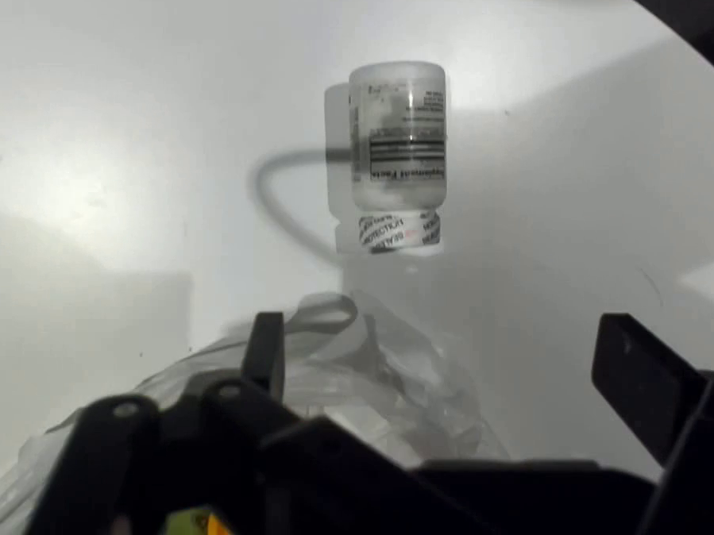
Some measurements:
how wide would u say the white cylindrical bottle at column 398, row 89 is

4.4cm.

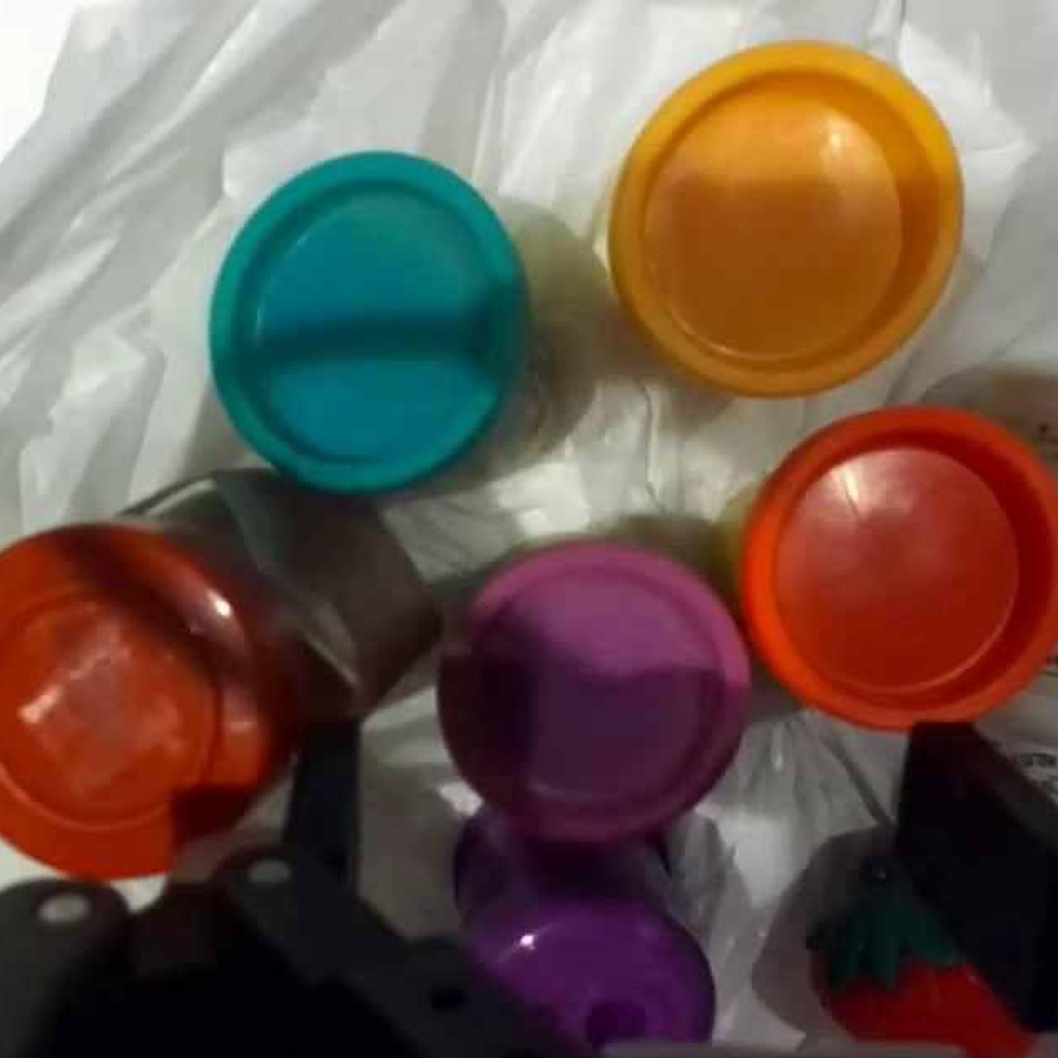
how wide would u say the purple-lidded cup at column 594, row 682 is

4.9cm.

